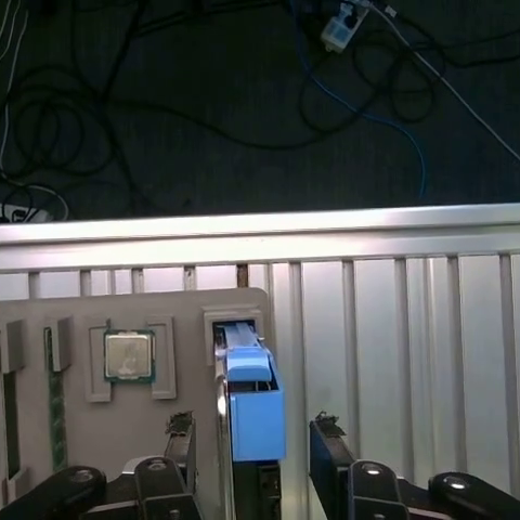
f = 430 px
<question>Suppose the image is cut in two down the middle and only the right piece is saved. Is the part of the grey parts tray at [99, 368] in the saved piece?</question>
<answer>no</answer>
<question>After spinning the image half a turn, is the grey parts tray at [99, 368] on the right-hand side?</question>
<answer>yes</answer>
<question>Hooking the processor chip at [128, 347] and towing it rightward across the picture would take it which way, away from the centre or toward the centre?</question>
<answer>toward the centre</answer>
